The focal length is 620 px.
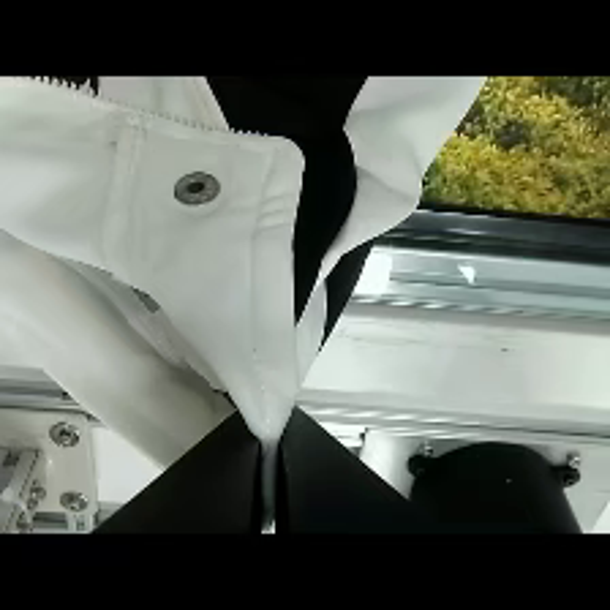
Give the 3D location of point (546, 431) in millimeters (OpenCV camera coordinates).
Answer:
(190, 63, 424)

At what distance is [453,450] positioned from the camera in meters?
0.42

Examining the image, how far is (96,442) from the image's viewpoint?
1.448ft

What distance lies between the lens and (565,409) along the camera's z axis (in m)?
0.42

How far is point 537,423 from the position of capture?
0.42 meters

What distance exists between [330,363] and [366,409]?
0.05 m

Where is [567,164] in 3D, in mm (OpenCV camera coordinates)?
(158, -90, 327)

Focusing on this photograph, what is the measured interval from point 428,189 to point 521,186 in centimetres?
4.9

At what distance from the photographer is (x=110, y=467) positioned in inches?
17.92

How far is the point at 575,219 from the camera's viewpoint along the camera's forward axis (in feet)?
1.13

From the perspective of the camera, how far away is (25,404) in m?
0.42

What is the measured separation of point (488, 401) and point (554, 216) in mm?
132

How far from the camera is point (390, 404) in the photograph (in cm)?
42.2

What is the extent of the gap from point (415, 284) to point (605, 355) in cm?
13.3

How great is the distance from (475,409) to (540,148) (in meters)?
0.18

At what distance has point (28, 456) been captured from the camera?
43.6 centimetres

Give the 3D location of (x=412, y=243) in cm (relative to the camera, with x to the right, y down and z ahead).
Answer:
(8.4, -5.4, 35.6)

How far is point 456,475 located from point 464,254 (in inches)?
5.78
